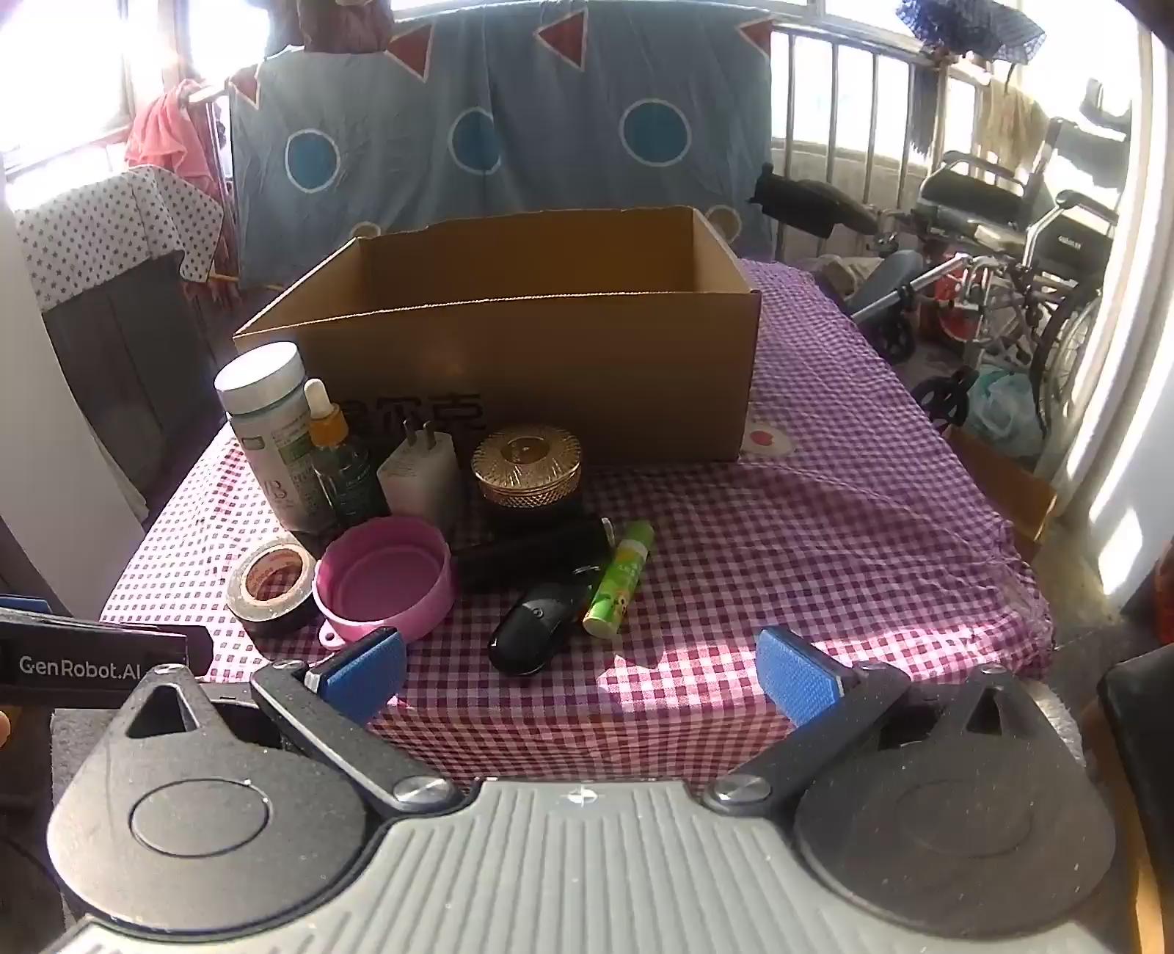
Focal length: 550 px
> Quick check: width of the gold patterned lid in centimeters?
Roughly 5.2 centimeters.
> please estimate depth for the gold patterned lid
Give it in centimeters.
Somewhere near 25.8 centimeters.
> Tell me the distance between the gold patterned lid at column 527, row 461 and the cardboard box at column 613, row 329. Give it in centimeters.
roughly 7.7 centimeters
